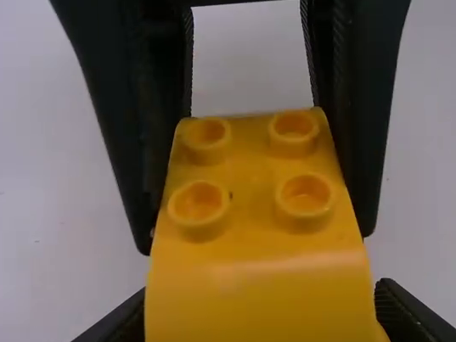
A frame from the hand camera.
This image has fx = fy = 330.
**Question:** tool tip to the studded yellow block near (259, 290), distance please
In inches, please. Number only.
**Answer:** 2.0

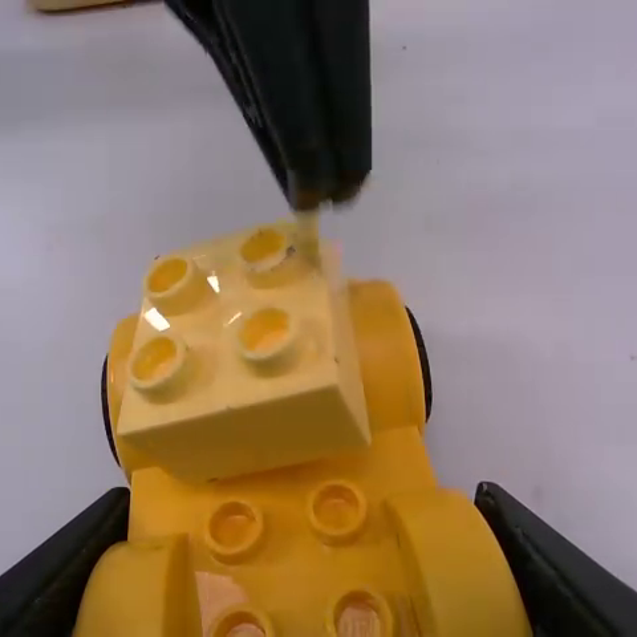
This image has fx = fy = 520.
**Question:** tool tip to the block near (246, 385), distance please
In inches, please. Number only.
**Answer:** 1.4

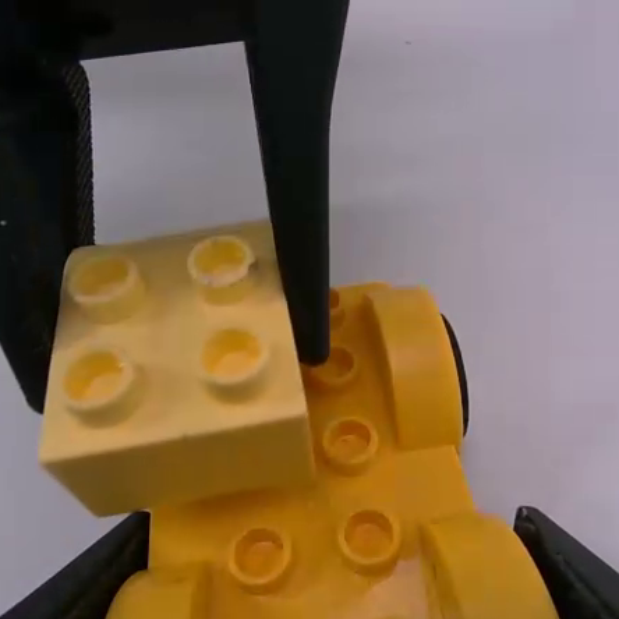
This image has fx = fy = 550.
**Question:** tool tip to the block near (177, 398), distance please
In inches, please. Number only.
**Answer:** 1.7

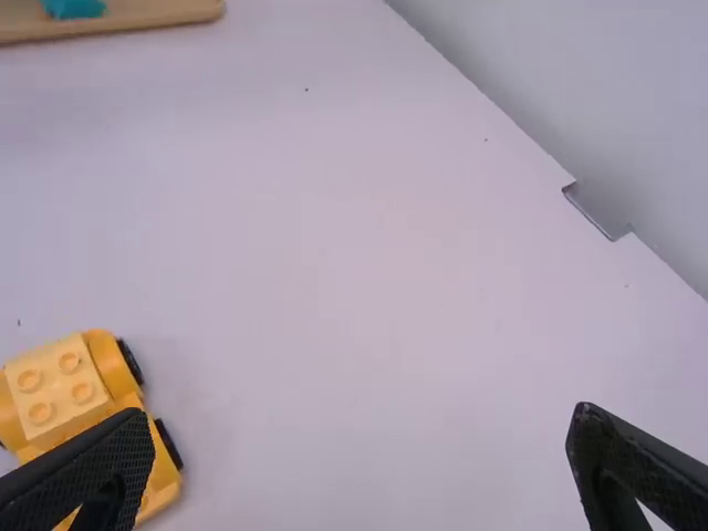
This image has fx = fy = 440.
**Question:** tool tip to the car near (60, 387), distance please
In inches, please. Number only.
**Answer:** 6.2

